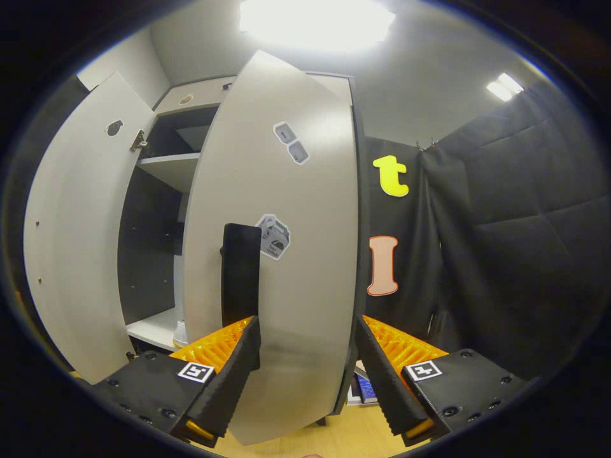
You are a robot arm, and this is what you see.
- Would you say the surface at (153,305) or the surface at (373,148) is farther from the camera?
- The surface at (373,148).
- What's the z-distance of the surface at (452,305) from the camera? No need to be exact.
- 74 centimetres.
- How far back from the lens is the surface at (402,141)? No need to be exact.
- 107 centimetres.
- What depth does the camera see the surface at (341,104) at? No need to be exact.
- 36 centimetres.
